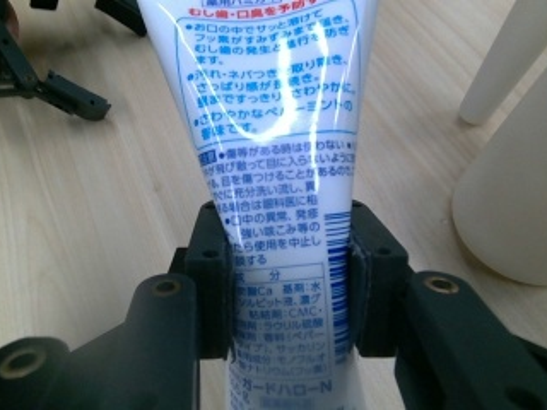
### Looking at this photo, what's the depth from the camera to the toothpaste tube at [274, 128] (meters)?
0.082m.

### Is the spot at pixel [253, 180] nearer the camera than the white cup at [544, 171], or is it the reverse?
The spot at pixel [253, 180].

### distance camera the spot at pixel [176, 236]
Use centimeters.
21.1cm.

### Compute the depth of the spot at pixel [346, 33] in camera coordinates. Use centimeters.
8.2cm.

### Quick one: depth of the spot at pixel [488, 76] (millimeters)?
191mm.

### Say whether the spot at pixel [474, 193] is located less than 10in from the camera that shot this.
Yes.

